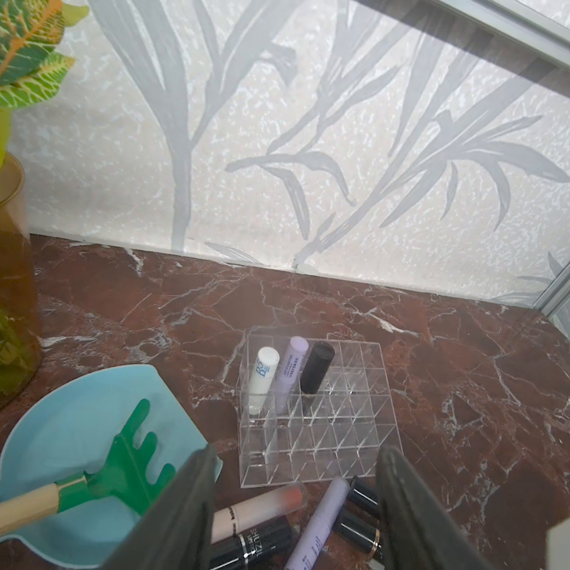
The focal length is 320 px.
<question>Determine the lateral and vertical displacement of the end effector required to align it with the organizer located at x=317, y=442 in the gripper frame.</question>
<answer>Right: 2.2 cm / down: 18.1 cm</answer>
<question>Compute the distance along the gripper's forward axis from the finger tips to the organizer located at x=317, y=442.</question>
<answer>14.9 cm</answer>
